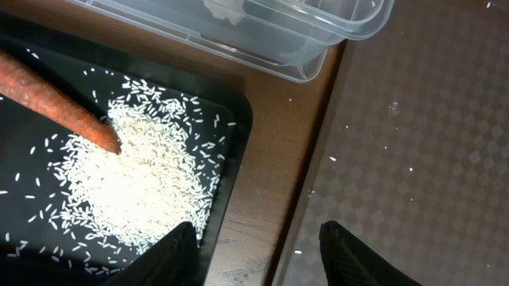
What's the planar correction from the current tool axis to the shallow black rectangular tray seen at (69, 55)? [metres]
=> It's 0.153 m to the left and 0.045 m up in the gripper's frame.
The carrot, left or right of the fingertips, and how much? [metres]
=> From here, 0.166 m to the left.
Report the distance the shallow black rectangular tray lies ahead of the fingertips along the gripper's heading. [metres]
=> About 0.149 m along the axis.
